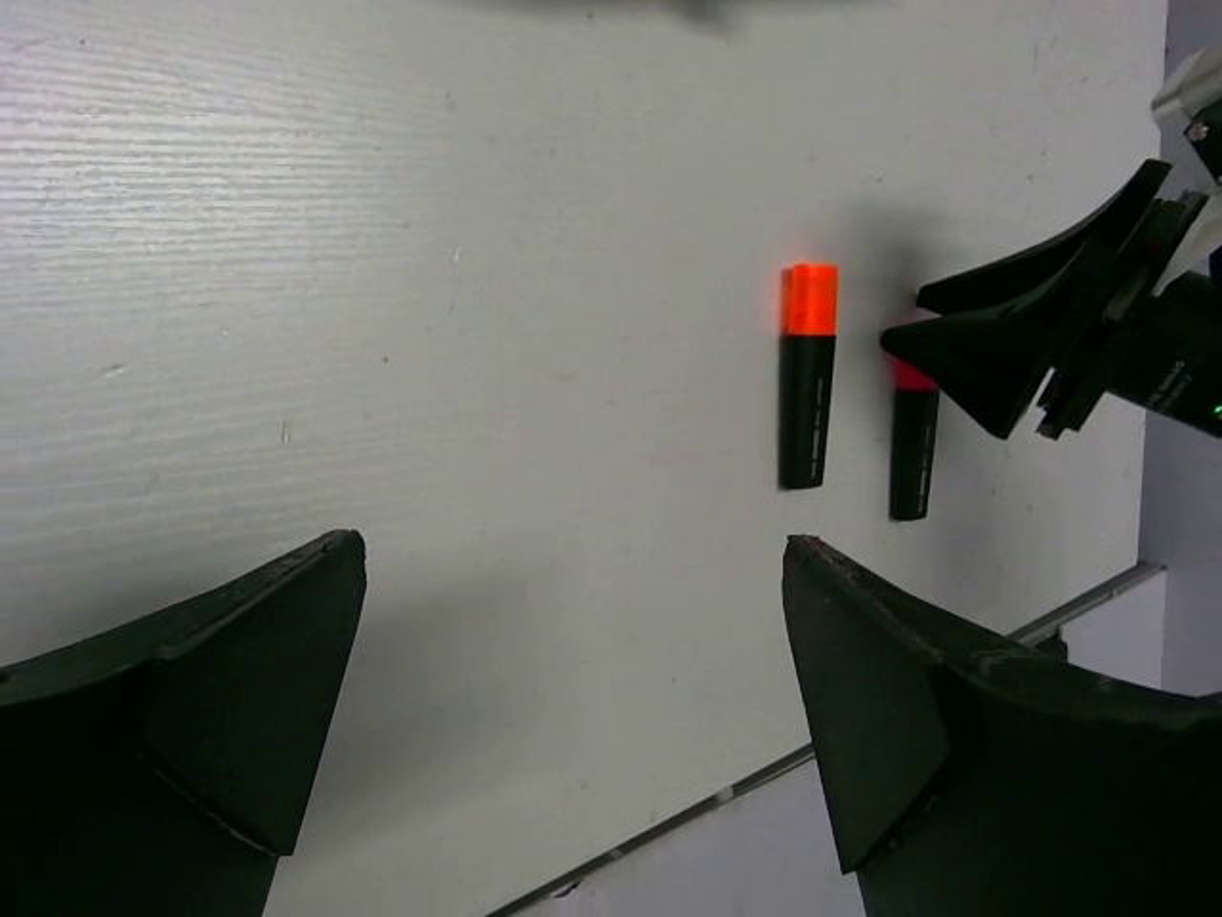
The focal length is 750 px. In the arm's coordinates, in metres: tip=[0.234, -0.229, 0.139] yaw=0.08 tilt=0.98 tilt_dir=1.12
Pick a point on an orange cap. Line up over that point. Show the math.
Orange cap: at (808, 285)
Going straight down, the gripper lands at: (358, 490)
Gap right in the picture ~ 0.200 m
Gap up in the picture ~ 0.082 m
Picture right, in the arm's axes = (cos(yaw), sin(yaw)) = (cos(0.08), sin(0.08)) = (0.997, 0.080)
Picture up, in the arm's axes = (-sin(yaw), cos(yaw)) = (-0.080, 0.997)
Move = gap right * picture right + gap up * picture up = 0.200 * (0.997, 0.080) + 0.082 * (-0.080, 0.997) = (0.193, 0.098) m
Goal = tip + move = (0.234, -0.229) + (0.193, 0.098) = (0.427, -0.131) m
Length of the move = sqrt(0.193**2 + 0.098**2) = 0.216 m
Already lined up (within 0.02 m)? 0.216 >= 0.02, so no
